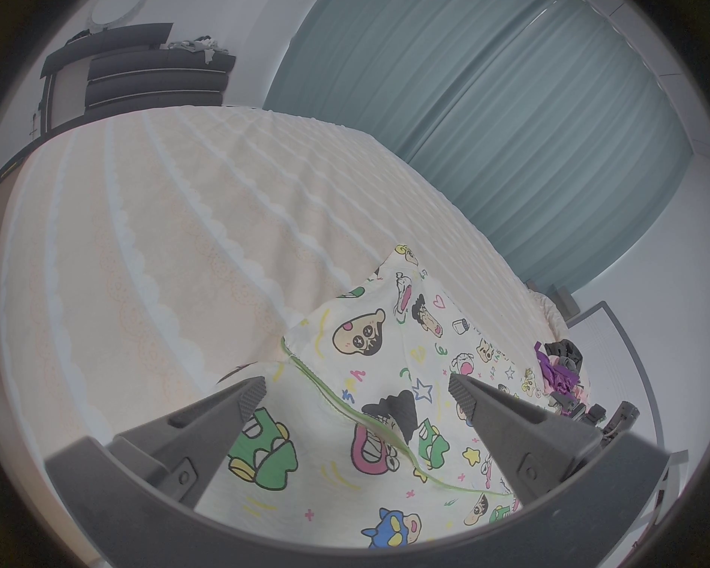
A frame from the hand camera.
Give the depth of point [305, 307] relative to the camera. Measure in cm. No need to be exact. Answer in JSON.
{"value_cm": 16}

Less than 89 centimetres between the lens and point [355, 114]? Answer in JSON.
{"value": false}

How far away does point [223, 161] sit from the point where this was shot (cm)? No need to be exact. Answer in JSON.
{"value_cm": 21}

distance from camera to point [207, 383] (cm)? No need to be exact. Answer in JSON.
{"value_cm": 9}

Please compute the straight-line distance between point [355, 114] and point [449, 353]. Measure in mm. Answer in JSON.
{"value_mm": 1685}

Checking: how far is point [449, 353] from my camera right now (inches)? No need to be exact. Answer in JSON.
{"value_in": 9}

